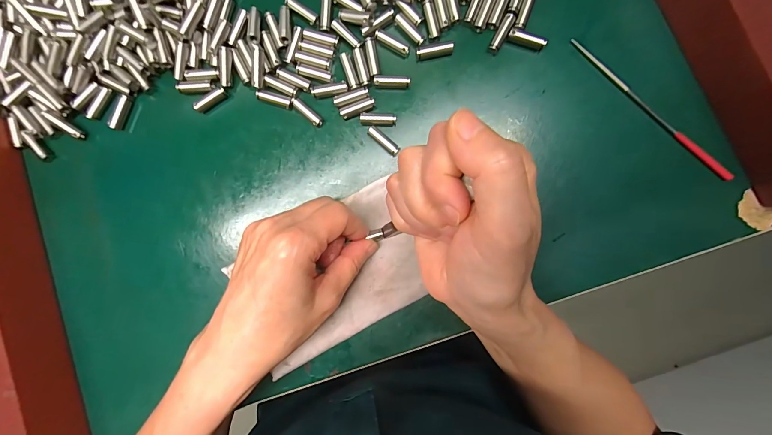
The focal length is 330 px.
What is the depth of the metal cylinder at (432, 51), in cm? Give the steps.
Edges: (416, 54), (454, 47)
Real size ~ 2.6 cm
Apparent size = sqrt((454 - 416)**2 + (54 - 47)**2) = 39 px
Distance = focal length * real size / apparent size = 330 * 2.6 / 39 = 22.0 cm
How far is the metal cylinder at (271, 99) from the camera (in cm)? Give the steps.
Edges: (255, 92), (291, 104)
Real size ~ 2.6 cm
Apparent size = sqrt((291 - 255)**2 + (104 - 92)**2) = 38 px
Distance = focal length * real size / apparent size = 330 * 2.6 / 38 = 22.6 cm
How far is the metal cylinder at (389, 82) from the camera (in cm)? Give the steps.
Edges: (372, 80), (410, 83)
Real size ~ 2.6 cm
Apparent size = sqrt((410 - 372)**2 + (83 - 80)**2) = 38 px
Distance = focal length * real size / apparent size = 330 * 2.6 / 38 = 22.6 cm
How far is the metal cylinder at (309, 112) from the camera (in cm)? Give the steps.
Edges: (291, 99), (322, 125)
Real size ~ 2.8 cm
Apparent size = sqrt((322 - 291)**2 + (125 - 99)**2) = 40 px
Distance = focal length * real size / apparent size = 330 * 2.8 / 40 = 23.1 cm
